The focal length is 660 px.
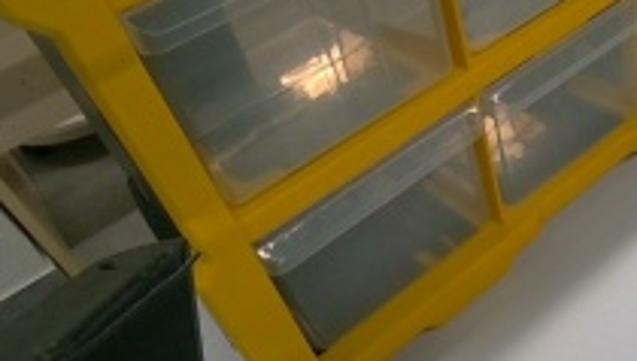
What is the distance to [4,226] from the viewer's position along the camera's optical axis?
140.0cm

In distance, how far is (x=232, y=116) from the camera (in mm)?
240

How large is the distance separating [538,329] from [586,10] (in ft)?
0.517

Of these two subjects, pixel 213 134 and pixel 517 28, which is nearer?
pixel 213 134

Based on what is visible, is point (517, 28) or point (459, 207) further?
point (459, 207)

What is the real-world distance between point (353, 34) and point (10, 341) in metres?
0.200

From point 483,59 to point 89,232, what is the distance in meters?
1.475

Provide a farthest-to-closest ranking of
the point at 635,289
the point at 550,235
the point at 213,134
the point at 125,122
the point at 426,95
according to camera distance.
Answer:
the point at 550,235 → the point at 635,289 → the point at 426,95 → the point at 213,134 → the point at 125,122

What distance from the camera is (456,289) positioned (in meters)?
0.322

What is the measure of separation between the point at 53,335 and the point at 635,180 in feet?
1.178

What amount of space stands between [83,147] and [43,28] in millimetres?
1828

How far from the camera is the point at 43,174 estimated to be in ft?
6.205

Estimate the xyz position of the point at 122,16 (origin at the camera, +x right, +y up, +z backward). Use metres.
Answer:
(-0.053, 0.046, -0.203)

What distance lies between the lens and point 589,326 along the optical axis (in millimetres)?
299

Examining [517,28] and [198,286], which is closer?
[198,286]

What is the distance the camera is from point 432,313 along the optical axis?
320mm

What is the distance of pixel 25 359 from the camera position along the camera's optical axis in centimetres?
6.6

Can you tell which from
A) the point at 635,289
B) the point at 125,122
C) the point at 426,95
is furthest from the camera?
the point at 635,289

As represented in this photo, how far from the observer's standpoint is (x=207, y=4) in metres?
0.212

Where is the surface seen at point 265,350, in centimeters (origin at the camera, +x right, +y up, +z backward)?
(-2.1, -7.0, -27.5)

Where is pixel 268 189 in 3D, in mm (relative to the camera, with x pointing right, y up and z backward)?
(-18, -4, -260)

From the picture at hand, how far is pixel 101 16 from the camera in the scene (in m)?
0.198
